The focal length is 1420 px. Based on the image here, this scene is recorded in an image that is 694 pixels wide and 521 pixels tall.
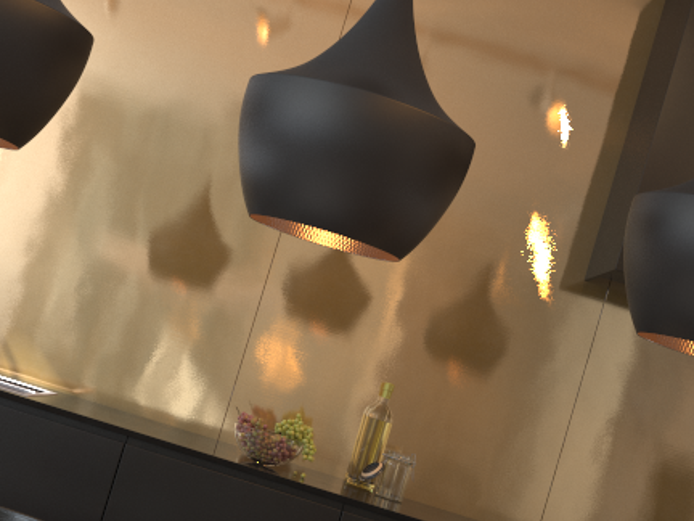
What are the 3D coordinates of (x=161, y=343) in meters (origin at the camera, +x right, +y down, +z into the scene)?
(-0.61, 0.27, 4.63)

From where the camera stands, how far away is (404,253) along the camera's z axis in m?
2.43

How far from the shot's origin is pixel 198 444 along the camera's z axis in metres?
4.14

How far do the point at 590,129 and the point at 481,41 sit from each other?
46cm

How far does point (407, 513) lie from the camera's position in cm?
396

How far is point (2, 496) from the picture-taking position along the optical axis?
3882 millimetres

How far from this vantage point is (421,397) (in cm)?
463

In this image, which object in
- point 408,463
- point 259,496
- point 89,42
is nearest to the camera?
point 89,42

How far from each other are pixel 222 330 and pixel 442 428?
2.57ft

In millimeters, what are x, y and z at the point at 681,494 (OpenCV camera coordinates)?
(1073, 752, 4630)

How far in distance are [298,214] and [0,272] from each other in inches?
99.9

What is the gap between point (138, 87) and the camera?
470 centimetres

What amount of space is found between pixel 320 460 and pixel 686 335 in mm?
2402

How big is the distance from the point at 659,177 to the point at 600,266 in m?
0.37

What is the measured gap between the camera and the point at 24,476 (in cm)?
389

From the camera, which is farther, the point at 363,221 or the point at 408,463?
the point at 408,463

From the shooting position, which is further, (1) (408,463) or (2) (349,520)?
(1) (408,463)

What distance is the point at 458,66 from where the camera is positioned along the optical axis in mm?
4724

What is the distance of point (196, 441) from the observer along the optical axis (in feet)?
14.0

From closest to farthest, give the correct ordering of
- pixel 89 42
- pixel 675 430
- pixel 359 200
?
1. pixel 359 200
2. pixel 89 42
3. pixel 675 430

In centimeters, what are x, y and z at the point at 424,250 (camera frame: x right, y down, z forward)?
(25, -3, 467)

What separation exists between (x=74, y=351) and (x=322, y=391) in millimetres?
823

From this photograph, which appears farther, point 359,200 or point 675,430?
point 675,430
